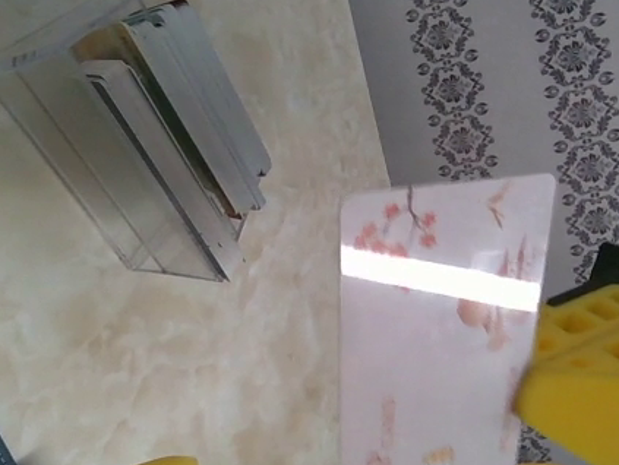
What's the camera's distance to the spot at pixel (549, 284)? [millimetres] 653 millimetres.
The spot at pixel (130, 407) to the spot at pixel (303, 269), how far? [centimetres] 19.2 centimetres.
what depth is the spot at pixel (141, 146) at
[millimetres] 204 millimetres.
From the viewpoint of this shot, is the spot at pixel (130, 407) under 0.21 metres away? Nope.
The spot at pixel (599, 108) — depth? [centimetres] 59.7 centimetres.
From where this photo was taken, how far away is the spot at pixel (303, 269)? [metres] 0.433 metres.
